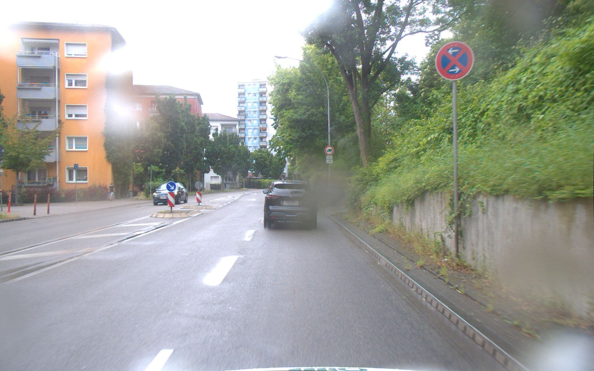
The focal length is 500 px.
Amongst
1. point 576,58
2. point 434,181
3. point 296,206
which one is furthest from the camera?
point 296,206

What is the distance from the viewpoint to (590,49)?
657 centimetres

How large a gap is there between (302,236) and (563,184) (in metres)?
9.37

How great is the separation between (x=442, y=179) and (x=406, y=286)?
249 cm

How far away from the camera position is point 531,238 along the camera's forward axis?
601 cm

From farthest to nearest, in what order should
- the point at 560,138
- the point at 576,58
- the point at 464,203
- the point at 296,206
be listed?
the point at 296,206 → the point at 464,203 → the point at 576,58 → the point at 560,138

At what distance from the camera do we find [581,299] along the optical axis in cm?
493

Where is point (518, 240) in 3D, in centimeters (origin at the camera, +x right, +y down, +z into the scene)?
(275, 70, 636)

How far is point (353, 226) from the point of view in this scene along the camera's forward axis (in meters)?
16.3

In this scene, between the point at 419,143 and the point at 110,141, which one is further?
the point at 110,141

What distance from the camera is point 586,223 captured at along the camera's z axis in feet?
16.1

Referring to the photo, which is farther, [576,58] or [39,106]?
[39,106]

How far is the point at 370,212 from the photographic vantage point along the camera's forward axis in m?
17.5

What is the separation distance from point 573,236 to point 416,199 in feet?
20.2

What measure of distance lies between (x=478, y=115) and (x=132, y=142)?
4795cm

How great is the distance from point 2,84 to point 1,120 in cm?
434

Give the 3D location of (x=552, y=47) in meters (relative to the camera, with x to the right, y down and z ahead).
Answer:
(3.85, -1.98, 7.69)

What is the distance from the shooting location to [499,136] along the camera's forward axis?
7.77m

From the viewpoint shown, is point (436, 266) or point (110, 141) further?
point (110, 141)

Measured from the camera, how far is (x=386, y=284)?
299 inches

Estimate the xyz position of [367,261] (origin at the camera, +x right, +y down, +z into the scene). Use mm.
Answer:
(1276, 1468, 9703)

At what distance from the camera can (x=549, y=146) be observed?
16.3 ft

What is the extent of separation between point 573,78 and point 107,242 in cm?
1064
